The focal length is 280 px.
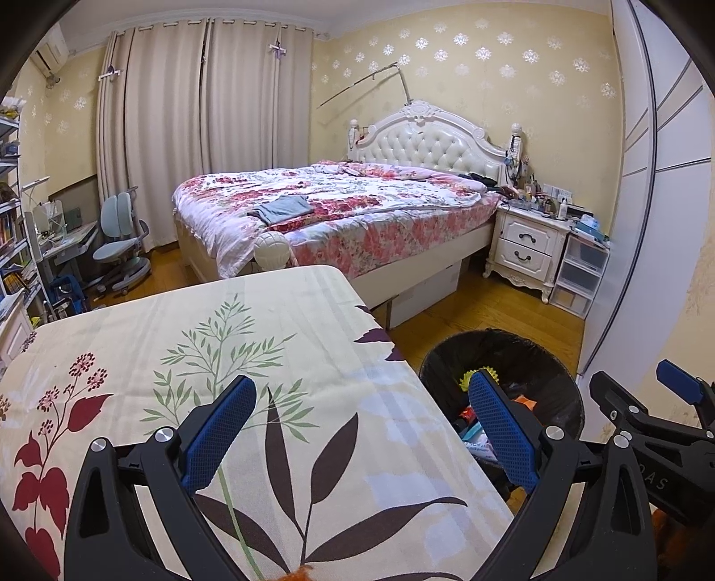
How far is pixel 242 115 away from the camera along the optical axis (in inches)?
88.99

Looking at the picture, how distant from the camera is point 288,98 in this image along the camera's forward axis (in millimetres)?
2500

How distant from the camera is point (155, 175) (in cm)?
190.8

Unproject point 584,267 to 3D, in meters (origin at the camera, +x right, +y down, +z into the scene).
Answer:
(1.480, -0.219, 1.345)

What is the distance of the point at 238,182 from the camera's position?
70.27 inches

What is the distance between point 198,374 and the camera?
0.838 feet

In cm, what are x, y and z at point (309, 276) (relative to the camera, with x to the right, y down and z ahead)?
(-8.3, -4.1, 46.1)

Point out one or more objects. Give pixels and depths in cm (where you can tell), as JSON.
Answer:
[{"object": "bin", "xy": [554, 380], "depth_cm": 36.4}, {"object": "desk chair", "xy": [120, 241]}]

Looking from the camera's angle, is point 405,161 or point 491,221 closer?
point 491,221

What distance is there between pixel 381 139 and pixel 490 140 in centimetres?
114.2

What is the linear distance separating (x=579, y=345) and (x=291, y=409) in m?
1.673

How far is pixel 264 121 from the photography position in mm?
2468

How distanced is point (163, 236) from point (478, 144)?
3.093m

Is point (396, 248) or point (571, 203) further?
point (571, 203)

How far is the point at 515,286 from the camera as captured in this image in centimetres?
173.2

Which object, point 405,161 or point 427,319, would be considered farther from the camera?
point 405,161

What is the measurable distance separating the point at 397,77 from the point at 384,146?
2.672ft

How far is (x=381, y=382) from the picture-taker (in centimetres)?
27.0
